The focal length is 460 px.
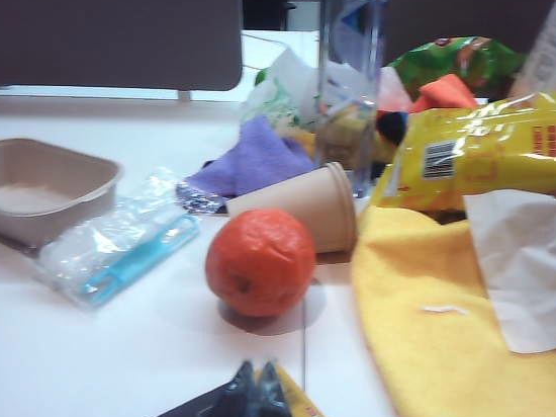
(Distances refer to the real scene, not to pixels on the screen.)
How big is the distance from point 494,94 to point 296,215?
0.41 m

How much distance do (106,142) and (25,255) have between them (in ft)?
0.87

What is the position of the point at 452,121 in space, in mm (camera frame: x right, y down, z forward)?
(161, -80, 415)

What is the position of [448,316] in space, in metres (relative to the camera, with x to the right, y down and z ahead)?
(0.125, 0.079, 0.332)

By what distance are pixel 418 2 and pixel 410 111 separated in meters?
0.22

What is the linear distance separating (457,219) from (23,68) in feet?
2.35

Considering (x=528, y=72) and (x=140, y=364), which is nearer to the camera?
(x=140, y=364)

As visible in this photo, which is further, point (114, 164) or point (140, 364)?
point (114, 164)

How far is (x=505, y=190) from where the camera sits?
0.37 meters

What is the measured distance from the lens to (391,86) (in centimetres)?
58.8

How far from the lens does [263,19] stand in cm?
309.0

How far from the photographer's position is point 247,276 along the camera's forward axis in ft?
1.04

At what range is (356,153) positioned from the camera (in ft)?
1.60

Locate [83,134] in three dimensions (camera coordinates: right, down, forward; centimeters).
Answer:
(-27.6, -10.6, 66.9)

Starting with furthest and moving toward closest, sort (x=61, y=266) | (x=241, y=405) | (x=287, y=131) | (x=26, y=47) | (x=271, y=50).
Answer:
(x=271, y=50) > (x=26, y=47) > (x=287, y=131) > (x=61, y=266) > (x=241, y=405)

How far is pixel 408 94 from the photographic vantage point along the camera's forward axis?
631 millimetres

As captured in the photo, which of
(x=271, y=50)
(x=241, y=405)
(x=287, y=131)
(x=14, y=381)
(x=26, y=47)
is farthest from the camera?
(x=271, y=50)

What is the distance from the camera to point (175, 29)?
72.3 cm

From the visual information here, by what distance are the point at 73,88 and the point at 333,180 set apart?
25.81 inches

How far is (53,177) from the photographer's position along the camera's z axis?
511 millimetres

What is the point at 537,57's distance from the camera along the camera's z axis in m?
0.46

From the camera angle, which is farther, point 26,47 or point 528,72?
point 26,47

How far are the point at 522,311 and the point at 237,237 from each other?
0.697 feet
